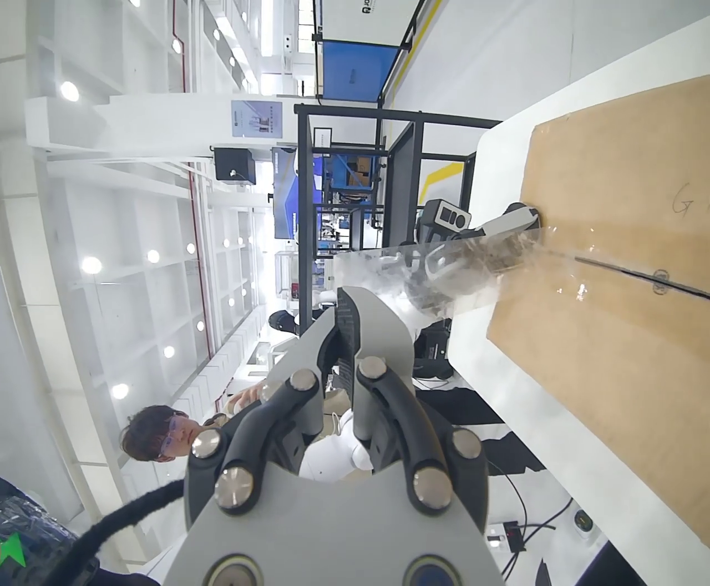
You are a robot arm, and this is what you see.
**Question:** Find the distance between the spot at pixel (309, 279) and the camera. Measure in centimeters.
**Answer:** It's 86.2 cm away.

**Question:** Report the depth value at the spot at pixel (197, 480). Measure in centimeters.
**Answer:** That's 6.2 cm.

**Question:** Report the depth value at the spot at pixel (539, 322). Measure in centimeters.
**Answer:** That's 24.5 cm.

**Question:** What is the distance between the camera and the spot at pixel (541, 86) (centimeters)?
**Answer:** Approximately 103.9 cm.

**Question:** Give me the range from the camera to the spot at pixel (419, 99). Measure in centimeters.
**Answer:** Its depth is about 239.9 cm.

